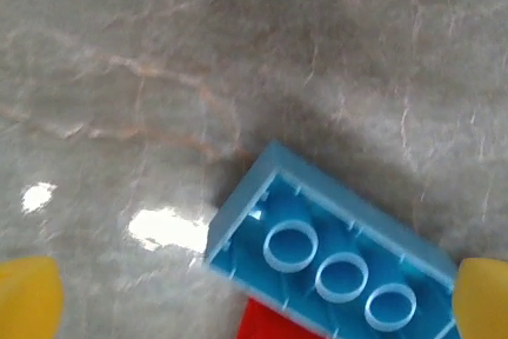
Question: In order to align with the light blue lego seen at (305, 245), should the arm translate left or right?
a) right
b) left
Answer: a) right

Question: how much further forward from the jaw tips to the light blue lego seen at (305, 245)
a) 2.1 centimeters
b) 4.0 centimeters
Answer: a) 2.1 centimeters

